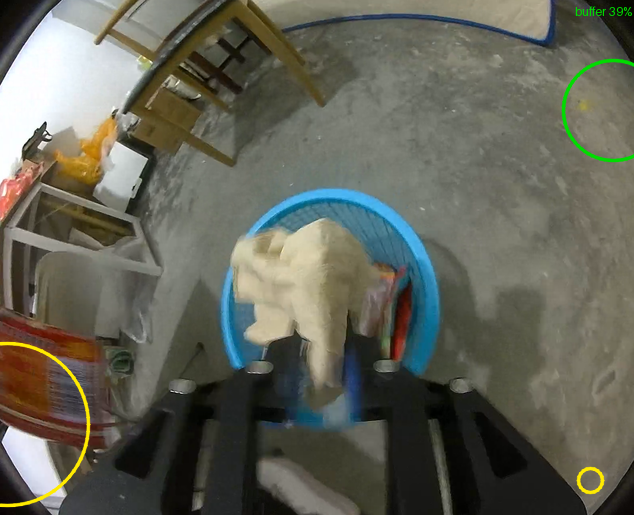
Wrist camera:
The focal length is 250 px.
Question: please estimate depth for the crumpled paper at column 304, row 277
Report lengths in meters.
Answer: 0.098 m, roughly.

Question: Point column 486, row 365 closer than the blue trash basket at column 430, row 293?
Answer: No

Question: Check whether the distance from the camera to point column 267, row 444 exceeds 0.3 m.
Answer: Yes

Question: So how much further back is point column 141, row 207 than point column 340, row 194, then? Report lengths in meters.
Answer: I'd say 0.893 m.

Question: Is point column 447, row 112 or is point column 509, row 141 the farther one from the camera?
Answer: I'd go with point column 447, row 112.

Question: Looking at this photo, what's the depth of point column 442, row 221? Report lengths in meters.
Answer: Its depth is about 0.388 m.

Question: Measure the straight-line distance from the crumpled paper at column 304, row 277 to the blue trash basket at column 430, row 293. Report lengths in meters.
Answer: Just about 0.133 m.

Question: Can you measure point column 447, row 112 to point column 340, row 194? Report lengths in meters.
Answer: Straight line: 0.400 m.

